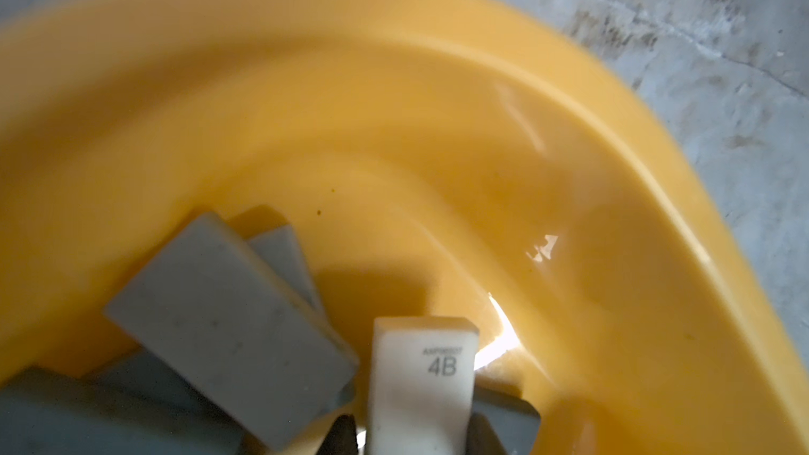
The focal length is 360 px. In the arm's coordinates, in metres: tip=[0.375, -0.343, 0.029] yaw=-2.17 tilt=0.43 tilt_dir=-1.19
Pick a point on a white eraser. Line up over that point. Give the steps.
White eraser: at (420, 395)
Spot straight below the gripper: (413, 432)
Error right in the image ≈ -0.002 m
Error up in the image ≈ 0.016 m
Image right, in the arm's axes = (cos(yaw), sin(yaw)) = (cos(-2.17), sin(-2.17)) = (-0.564, -0.826)
Image up, in the arm's axes = (-sin(yaw), cos(yaw)) = (0.826, -0.564)
Move = error right × image right + error up × image up = -0.002 × (-0.564, -0.826) + 0.016 × (0.826, -0.564) = (0.014, -0.007) m
New position = tip + move = (0.375, -0.343) + (0.014, -0.007) = (0.389, -0.350) m
Distance to move = √(0.014² + (-0.007)²) = 0.016 m
Lined up before moving (within 0.02 m)? 0.016 < 0.02, so yes
